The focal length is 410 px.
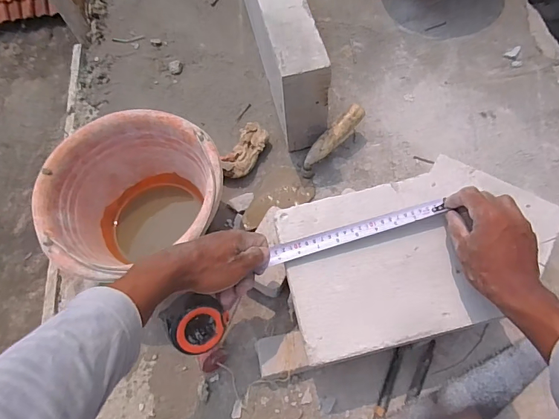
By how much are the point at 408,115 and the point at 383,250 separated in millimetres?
363

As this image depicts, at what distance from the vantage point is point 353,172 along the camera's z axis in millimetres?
735

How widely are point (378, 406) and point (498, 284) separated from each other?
26.7 centimetres

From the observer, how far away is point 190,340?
18.73 inches

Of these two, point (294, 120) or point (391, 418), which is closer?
point (391, 418)

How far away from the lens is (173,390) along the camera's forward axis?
23.75 inches

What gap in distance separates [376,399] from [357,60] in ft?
2.067

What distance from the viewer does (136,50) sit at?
896 millimetres

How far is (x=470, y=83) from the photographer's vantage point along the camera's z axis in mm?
799

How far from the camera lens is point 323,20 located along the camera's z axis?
85.2cm

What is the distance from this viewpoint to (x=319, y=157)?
70.5 cm

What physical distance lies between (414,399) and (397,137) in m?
0.440

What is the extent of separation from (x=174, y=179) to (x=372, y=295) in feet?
1.474

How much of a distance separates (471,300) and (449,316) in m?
0.035

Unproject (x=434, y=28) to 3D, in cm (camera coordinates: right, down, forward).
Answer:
(32.5, -37.9, 85.5)

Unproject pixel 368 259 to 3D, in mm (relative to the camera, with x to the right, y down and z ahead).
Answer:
(111, 62, 513)

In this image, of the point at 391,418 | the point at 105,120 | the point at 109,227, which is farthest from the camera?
the point at 109,227

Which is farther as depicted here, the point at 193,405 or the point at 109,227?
the point at 109,227

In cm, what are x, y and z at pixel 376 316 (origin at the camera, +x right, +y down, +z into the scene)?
(11.5, 12.6, 48.4)

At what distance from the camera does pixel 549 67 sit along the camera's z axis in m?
0.799

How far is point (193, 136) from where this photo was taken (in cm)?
59.7

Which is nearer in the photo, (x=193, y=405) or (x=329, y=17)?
(x=193, y=405)

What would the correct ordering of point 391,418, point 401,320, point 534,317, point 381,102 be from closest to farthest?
point 534,317 → point 401,320 → point 391,418 → point 381,102
